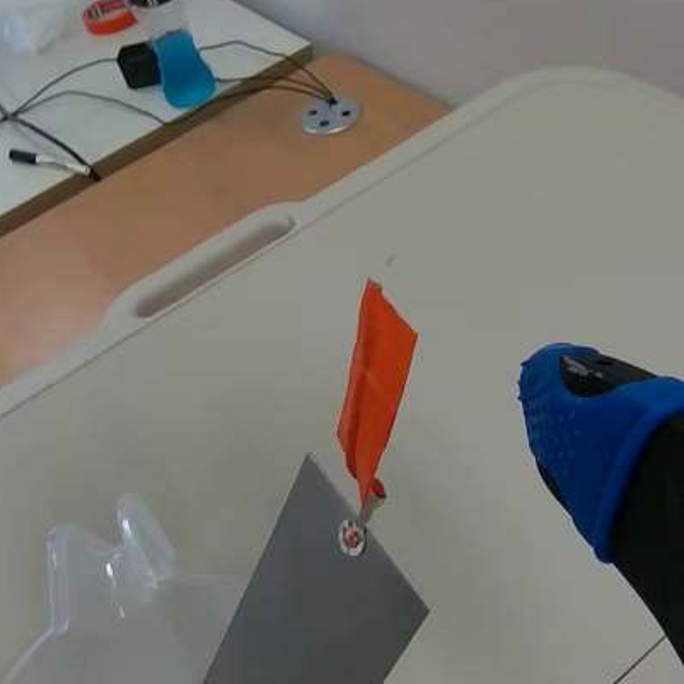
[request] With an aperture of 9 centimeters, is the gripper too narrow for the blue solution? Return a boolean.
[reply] False
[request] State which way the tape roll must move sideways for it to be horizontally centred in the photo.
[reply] Right.
